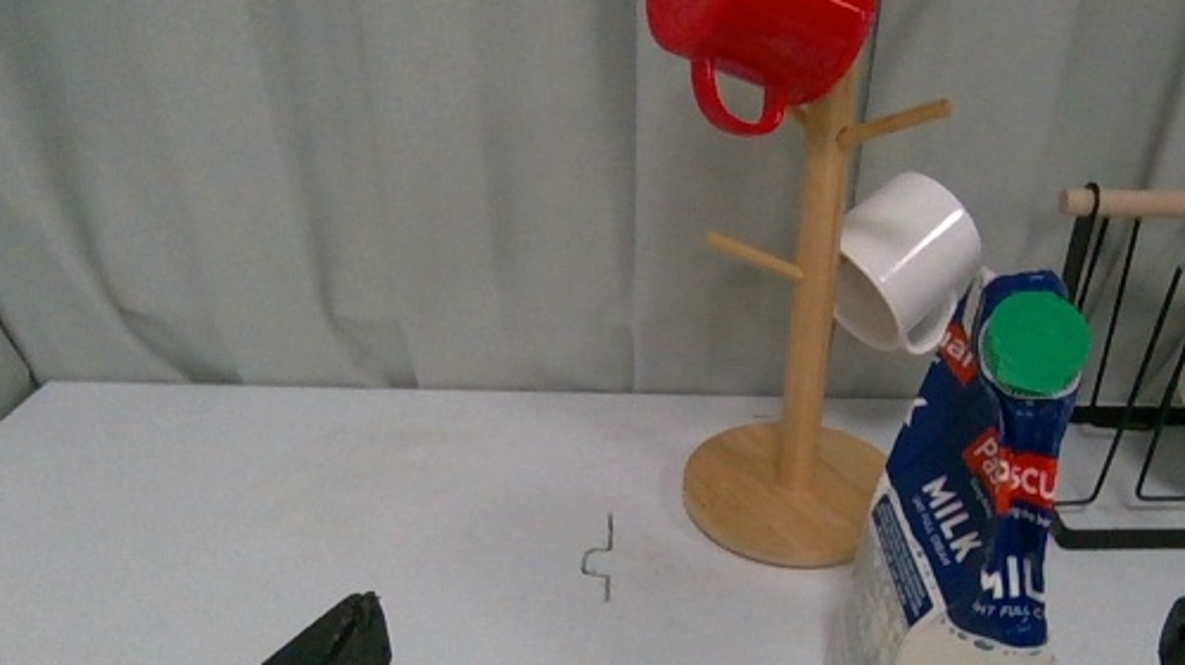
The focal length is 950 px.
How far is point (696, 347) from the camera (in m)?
0.611
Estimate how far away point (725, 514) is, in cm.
51.5
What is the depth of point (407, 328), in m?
0.603
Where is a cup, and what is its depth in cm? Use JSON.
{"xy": [910, 245], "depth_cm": 46.8}
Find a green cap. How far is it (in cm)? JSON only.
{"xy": [1036, 343], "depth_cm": 28.1}
